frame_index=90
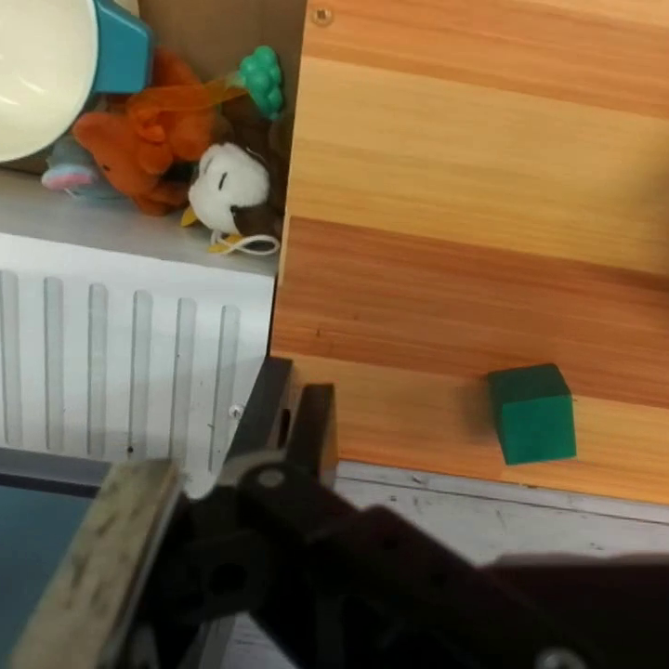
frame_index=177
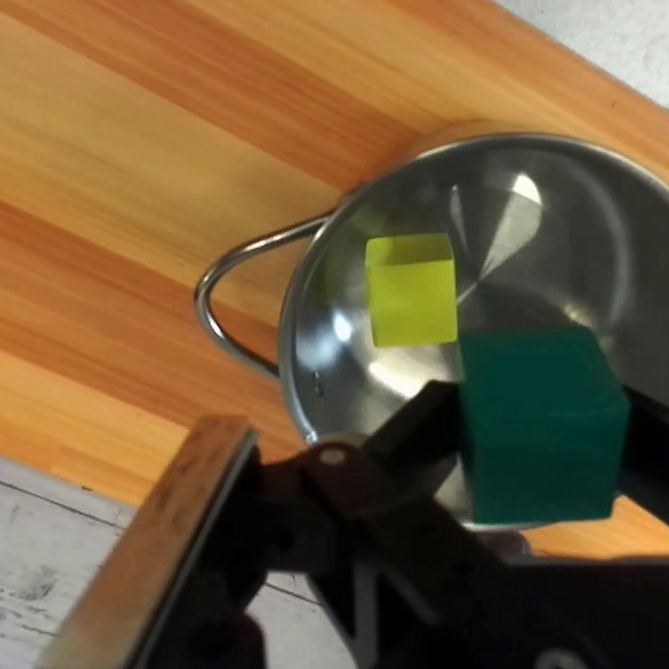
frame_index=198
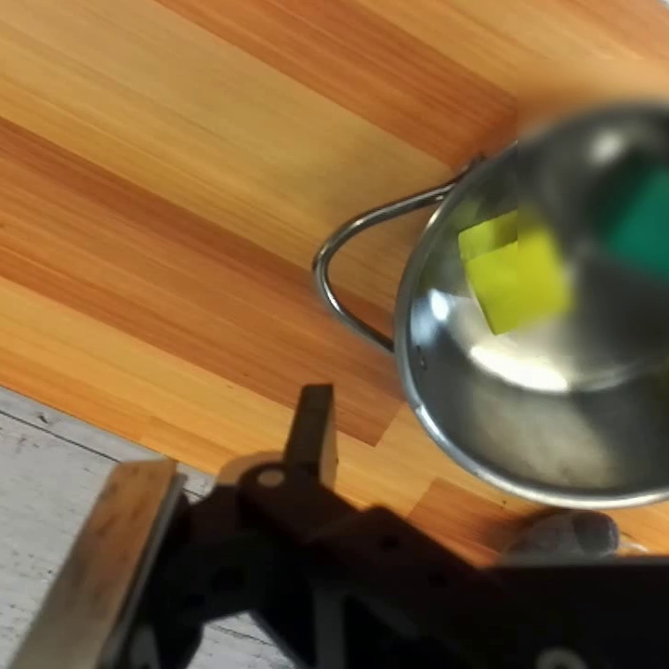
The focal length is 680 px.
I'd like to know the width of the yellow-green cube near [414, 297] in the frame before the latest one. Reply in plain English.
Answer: The yellow-green cube near [414, 297] in the frame before the latest one: about 2.8 centimetres.
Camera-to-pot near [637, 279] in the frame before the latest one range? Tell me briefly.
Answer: Somewhere near 22.3 centimetres.
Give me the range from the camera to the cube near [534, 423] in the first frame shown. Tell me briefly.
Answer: Around 28.2 centimetres.
